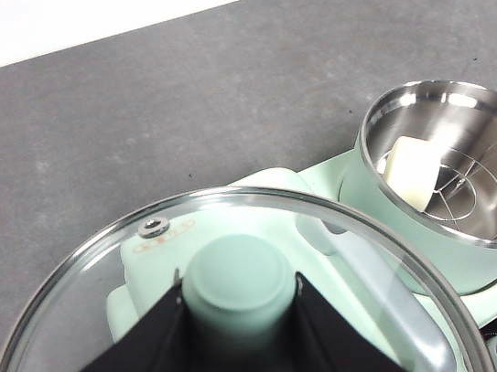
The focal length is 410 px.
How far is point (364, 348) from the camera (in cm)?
8.0
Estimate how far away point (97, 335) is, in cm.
16.1
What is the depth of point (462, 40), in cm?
61.7
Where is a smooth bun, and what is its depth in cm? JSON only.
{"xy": [412, 174], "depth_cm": 31.9}
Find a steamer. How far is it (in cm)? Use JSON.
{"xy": [372, 185], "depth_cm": 30.2}
